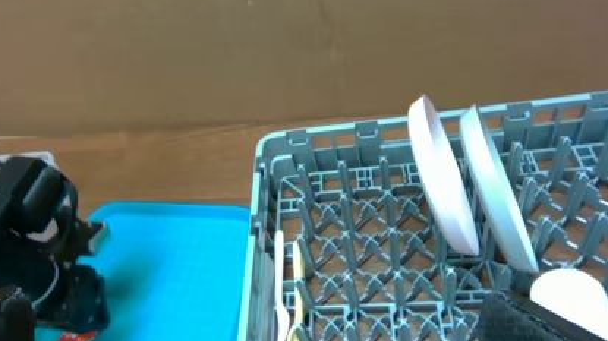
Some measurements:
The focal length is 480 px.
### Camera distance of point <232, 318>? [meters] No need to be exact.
Maybe 0.61 meters.

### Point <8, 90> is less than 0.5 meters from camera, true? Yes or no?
No.

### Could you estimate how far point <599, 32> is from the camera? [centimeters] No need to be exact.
64 centimeters, roughly.

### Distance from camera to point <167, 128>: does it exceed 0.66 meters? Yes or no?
Yes.

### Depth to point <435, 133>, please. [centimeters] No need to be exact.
Depth: 50 centimeters.

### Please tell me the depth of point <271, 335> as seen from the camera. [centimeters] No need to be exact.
About 56 centimeters from the camera.

